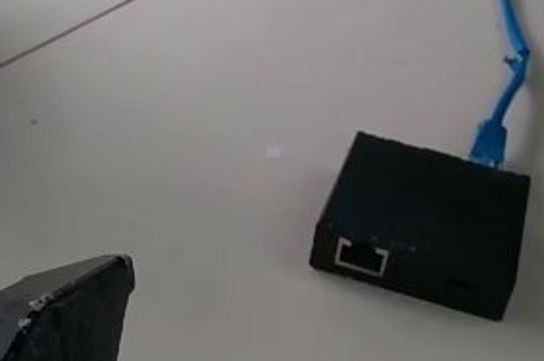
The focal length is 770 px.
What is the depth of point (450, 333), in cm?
20.7
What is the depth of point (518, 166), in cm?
26.0
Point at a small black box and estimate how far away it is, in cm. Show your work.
Pixel: (423, 223)
Edges: (330, 196), (519, 250)
Span in pixels = √((519 - 330)² + (250 - 196)²) = 197 px
Physical span ≈ 5.4 cm
Depth = focal length · physical span / span in pixels = 770 · 5.4 / 197 = 21.1 cm
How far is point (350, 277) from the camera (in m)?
0.22
